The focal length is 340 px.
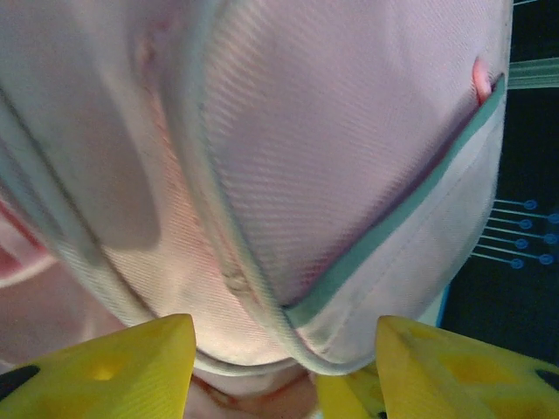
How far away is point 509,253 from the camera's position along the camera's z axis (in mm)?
611

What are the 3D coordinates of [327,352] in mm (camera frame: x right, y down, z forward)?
(14, 43, 102)

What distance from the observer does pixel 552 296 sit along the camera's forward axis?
1.848ft

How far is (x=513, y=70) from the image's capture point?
64.6cm

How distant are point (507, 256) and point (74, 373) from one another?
2.340ft

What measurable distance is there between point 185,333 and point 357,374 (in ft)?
0.316

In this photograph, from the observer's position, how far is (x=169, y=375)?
7.5 centimetres

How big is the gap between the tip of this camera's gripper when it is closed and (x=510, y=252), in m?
0.666

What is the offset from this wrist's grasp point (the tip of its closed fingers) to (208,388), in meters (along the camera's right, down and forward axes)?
(-0.032, 0.042, 0.051)

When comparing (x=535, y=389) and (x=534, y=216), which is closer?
(x=535, y=389)

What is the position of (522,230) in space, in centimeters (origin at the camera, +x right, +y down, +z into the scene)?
(44.0, 4.0, 60.8)

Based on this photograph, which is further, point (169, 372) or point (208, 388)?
point (208, 388)

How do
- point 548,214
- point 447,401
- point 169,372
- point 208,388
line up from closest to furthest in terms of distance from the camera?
point 447,401 < point 169,372 < point 208,388 < point 548,214

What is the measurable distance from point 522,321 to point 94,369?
70.1 cm

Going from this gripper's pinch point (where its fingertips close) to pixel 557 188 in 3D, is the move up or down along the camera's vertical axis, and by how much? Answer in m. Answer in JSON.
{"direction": "up", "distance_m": 0.070}

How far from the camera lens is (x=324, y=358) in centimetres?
10.2

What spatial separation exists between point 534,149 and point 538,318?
0.993 feet

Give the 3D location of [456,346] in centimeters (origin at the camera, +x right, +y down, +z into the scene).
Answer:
(3.7, 2.9, 7.1)

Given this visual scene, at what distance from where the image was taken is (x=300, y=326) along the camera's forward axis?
0.095 meters

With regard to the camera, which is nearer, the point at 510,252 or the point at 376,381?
the point at 376,381

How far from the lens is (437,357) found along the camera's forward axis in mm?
68

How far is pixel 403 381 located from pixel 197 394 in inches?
3.97

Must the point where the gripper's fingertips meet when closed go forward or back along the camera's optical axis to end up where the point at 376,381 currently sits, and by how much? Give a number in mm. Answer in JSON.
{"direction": "forward", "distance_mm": 53}

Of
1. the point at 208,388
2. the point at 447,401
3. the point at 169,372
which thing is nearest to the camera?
the point at 447,401

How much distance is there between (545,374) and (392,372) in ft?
0.097

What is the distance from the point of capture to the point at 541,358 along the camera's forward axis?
1.812 ft

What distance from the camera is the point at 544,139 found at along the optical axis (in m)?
0.620
